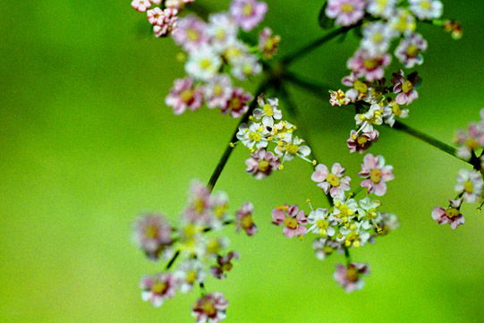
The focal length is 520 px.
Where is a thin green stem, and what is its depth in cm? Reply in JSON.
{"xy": [396, 125], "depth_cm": 5.0}
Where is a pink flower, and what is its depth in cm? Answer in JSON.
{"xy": [248, 8], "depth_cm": 4.0}
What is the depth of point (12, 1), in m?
0.07
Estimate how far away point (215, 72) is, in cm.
4.0
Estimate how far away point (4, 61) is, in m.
0.07
